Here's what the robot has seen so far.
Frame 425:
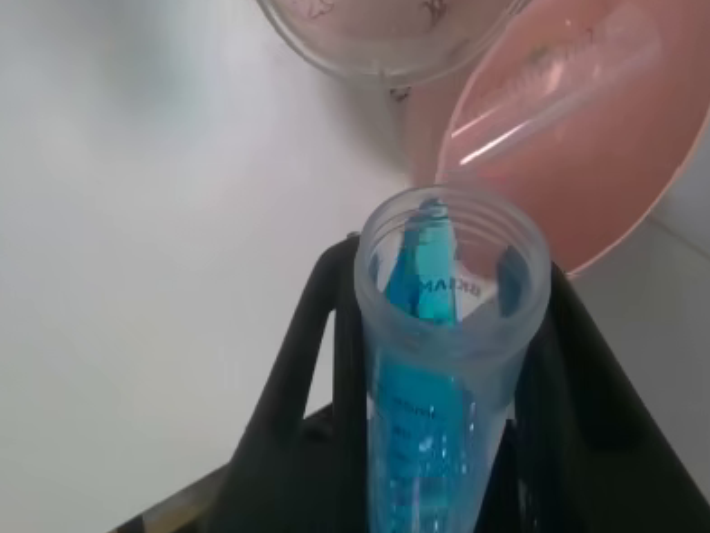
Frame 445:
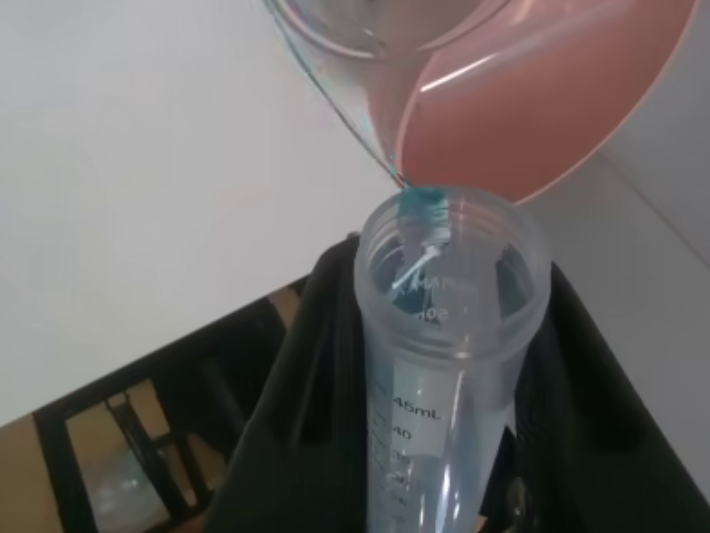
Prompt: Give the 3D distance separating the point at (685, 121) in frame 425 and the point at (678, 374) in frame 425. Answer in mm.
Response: Looks like 213 mm.

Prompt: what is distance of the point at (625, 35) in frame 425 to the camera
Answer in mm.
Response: About 260 mm.

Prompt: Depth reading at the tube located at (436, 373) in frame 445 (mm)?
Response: Depth: 99 mm.

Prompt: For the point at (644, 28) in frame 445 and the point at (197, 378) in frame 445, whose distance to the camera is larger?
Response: Looks like the point at (197, 378) in frame 445.

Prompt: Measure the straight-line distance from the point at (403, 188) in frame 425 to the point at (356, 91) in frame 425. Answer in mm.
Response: approx 62 mm

